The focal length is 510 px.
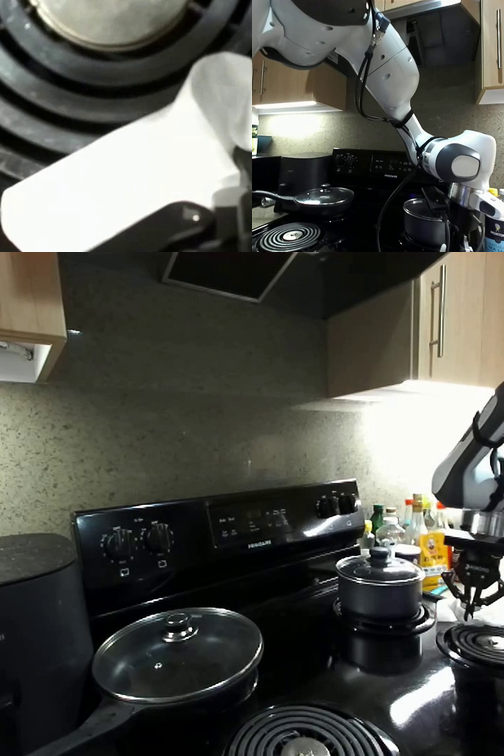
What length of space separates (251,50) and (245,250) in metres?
0.085

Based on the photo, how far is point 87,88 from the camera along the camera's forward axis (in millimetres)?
167

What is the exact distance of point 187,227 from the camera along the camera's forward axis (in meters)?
0.114

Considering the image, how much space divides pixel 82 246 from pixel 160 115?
0.050 m

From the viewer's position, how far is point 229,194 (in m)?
0.152

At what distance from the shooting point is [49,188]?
173mm

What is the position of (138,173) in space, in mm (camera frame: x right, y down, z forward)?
(4, 16, 170)

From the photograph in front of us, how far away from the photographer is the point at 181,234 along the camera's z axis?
0.365 feet

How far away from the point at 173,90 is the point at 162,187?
1.26 inches

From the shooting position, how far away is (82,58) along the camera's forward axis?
162 millimetres

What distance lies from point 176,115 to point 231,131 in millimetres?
19

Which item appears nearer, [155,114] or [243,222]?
[243,222]

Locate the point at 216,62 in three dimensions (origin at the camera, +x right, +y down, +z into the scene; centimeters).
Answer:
(2.9, -2.0, 16.1)

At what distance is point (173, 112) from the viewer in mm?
168

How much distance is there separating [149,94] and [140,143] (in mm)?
17

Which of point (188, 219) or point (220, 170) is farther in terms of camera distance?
point (220, 170)

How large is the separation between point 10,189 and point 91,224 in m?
0.029

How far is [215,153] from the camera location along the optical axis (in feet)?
0.538

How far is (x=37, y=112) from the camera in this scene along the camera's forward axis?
16.7 cm

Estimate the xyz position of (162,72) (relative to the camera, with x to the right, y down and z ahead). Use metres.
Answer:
(0.012, -0.017, 0.164)
